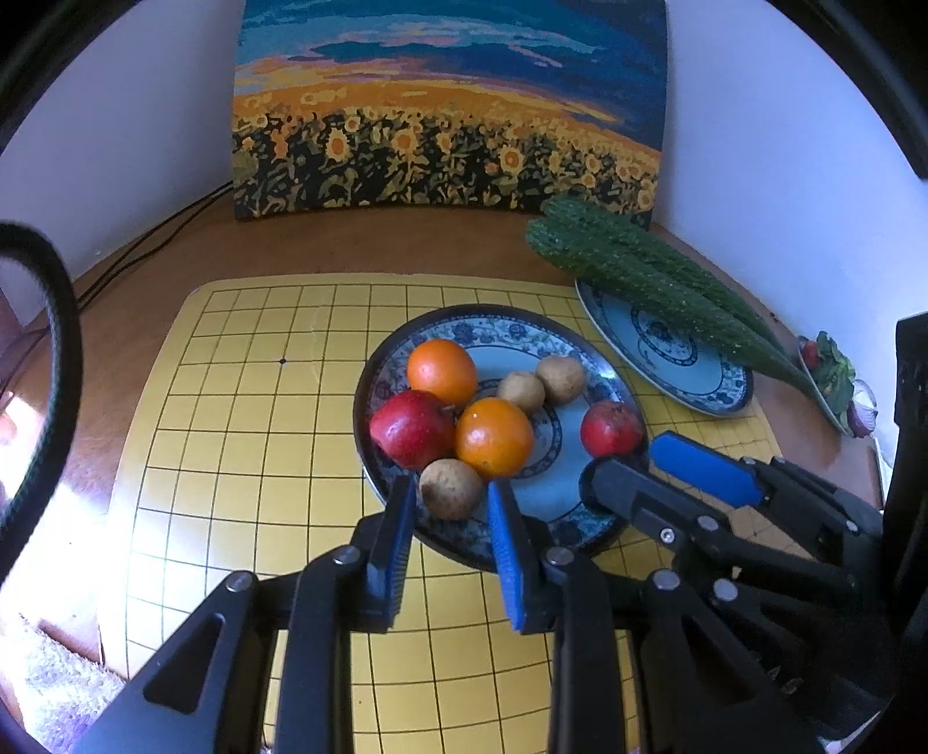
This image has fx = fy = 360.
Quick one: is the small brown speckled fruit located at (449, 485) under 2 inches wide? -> Yes.
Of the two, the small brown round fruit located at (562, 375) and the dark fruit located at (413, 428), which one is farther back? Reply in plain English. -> I'd go with the small brown round fruit.
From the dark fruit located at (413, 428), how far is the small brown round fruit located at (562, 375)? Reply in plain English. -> approx 3.2 inches
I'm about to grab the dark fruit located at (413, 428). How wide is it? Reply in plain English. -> Best guess: 1.2 inches.
